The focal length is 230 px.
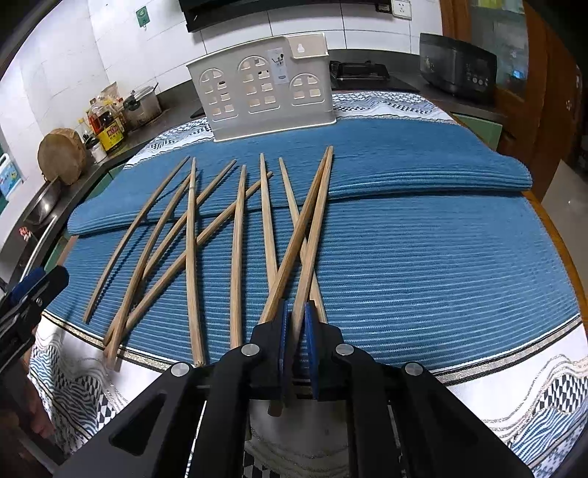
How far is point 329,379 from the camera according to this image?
0.066m

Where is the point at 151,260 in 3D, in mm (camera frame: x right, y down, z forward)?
(-128, 9, 175)

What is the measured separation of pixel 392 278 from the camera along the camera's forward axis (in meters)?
0.139

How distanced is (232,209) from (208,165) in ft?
0.388

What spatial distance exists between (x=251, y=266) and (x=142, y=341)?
10.9 cm

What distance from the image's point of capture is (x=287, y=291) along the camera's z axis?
0.474 ft

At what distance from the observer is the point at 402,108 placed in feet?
1.023

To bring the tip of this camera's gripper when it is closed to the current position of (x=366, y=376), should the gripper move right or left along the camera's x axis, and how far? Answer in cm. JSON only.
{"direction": "right", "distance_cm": 2.2}

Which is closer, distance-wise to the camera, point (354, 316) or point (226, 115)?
point (354, 316)

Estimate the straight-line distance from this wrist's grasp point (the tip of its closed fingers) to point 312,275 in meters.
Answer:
0.027

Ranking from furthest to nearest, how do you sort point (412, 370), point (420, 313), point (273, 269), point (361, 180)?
1. point (361, 180)
2. point (273, 269)
3. point (420, 313)
4. point (412, 370)

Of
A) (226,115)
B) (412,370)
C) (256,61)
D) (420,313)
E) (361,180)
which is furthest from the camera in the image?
(226,115)

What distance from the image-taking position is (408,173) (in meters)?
0.177

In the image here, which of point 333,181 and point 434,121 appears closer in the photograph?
point 333,181

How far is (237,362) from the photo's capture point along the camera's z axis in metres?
0.070

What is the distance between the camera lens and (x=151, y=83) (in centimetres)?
79.0

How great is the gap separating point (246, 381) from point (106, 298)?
0.207m

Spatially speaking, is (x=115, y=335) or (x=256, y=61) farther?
(x=256, y=61)

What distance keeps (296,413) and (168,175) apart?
30.1 centimetres

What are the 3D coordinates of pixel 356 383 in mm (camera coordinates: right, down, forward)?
(20, 41, 59)

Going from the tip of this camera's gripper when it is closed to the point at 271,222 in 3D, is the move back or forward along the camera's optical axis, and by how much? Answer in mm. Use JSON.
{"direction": "forward", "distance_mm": 47}

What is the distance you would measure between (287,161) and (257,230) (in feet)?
0.318

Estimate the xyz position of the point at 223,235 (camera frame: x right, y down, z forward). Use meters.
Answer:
(-0.061, -0.013, 0.190)

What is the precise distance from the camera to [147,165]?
33.8 cm

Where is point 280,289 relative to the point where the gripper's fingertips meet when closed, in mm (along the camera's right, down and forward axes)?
(-9, -13, 7)

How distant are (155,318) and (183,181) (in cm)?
17.7

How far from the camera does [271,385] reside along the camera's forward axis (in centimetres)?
6.3
